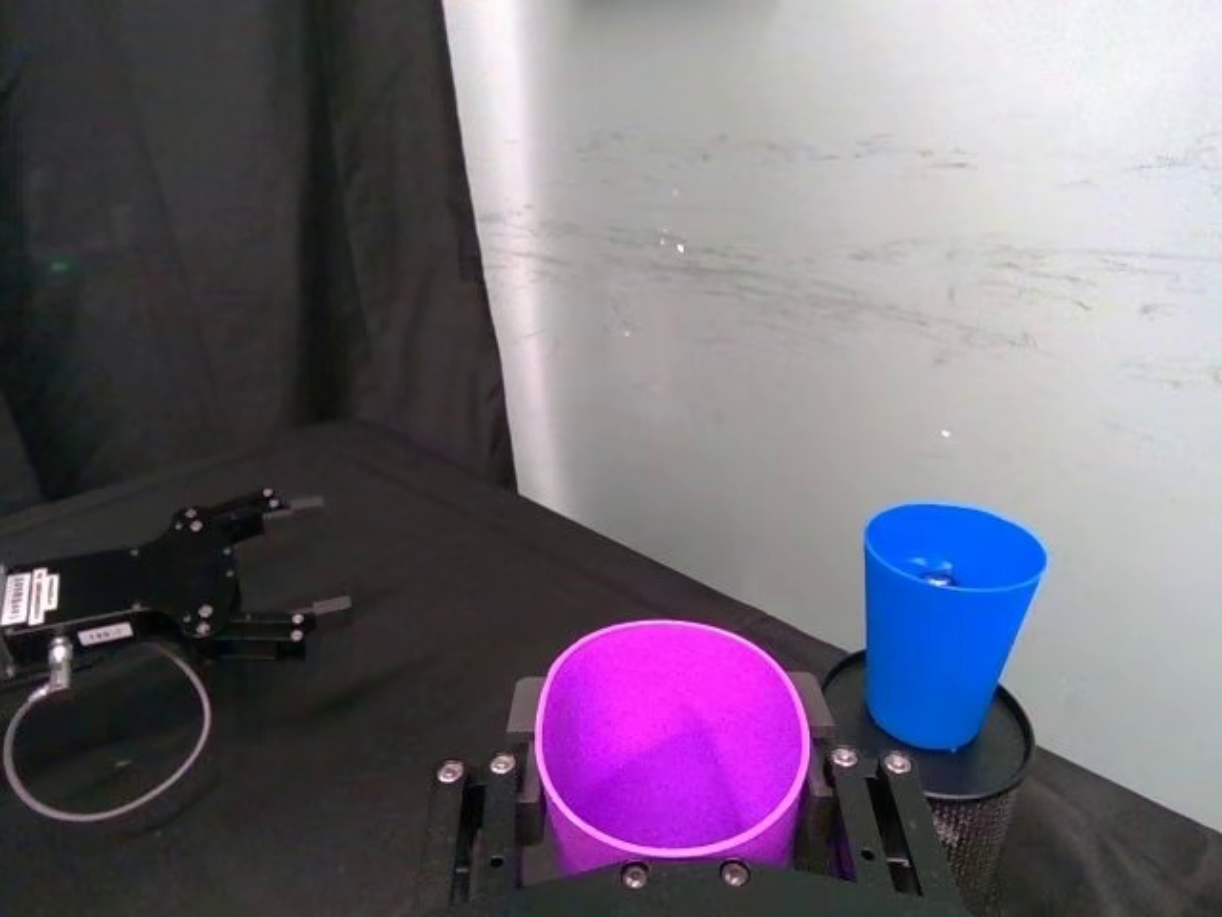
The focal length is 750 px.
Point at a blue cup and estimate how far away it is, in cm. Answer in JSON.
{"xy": [946, 614], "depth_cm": 25.8}
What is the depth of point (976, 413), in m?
0.675
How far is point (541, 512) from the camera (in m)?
0.673
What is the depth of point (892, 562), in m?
0.306
